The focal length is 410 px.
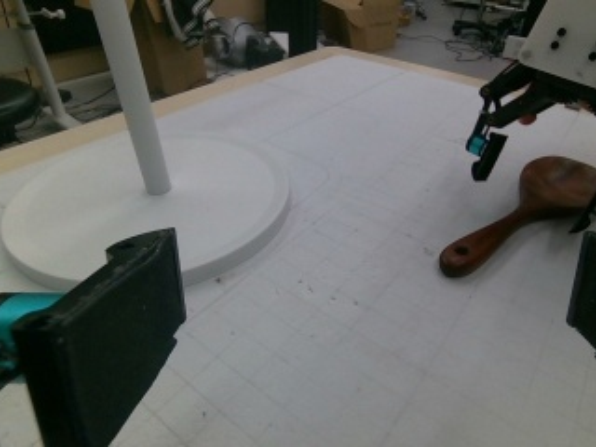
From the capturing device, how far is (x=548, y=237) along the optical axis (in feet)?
0.977

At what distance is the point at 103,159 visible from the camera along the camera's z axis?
376 mm

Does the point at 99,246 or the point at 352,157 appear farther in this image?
the point at 352,157

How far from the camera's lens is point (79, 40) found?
2.141m

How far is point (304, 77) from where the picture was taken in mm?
588

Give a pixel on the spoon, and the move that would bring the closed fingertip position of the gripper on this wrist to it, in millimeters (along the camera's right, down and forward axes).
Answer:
(501, 235), offset (128, 1, 170)

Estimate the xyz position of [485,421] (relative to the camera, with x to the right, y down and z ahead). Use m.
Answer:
(0.091, 0.097, 0.188)

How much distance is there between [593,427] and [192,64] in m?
2.255

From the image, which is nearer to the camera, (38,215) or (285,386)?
(285,386)

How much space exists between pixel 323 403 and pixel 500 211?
224mm

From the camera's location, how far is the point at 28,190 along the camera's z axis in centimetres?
33.6

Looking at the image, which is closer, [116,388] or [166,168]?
[116,388]

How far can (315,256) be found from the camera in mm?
286

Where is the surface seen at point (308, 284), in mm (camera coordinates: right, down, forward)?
(7, 39, 264)

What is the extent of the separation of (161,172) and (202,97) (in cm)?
23.5

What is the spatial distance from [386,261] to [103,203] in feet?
0.710

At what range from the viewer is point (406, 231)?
305 mm

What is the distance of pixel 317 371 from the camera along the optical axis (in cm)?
21.3
